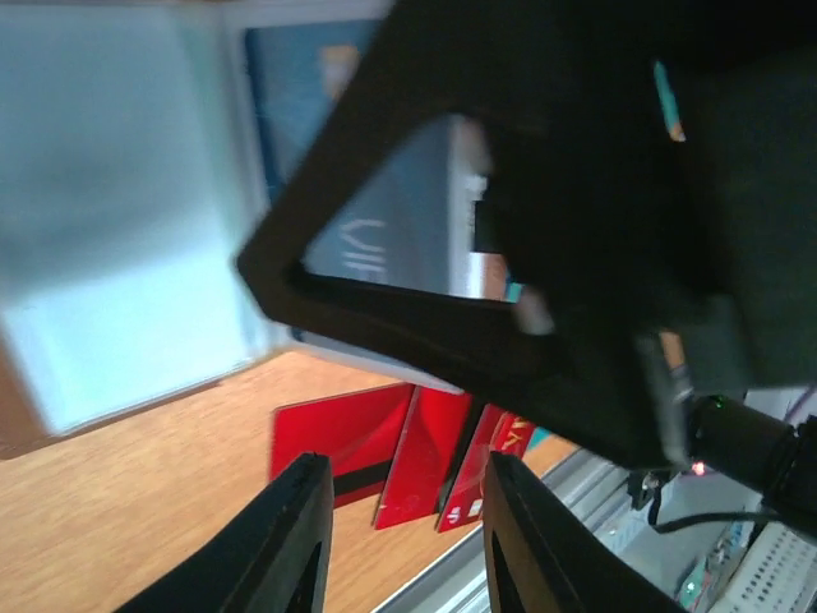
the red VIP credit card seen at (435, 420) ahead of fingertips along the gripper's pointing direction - 11 centimeters.
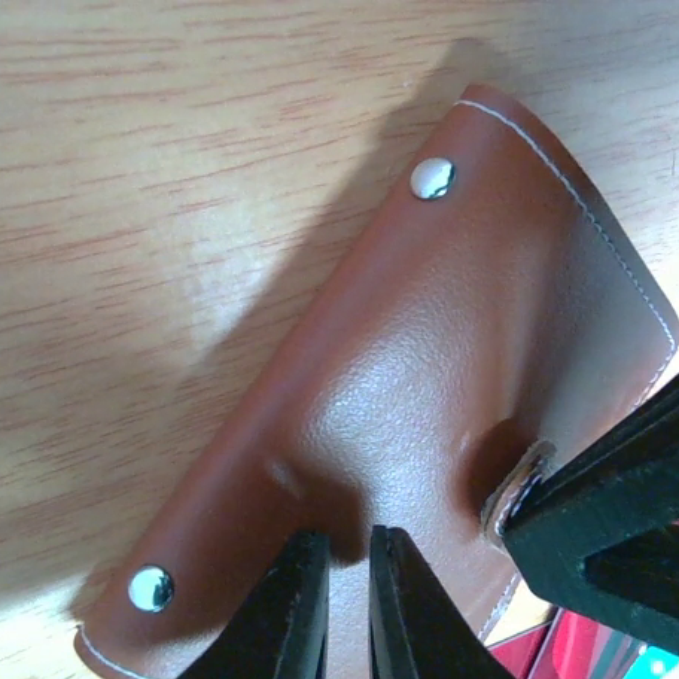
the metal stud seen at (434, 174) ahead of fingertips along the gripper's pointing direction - 2 centimeters.
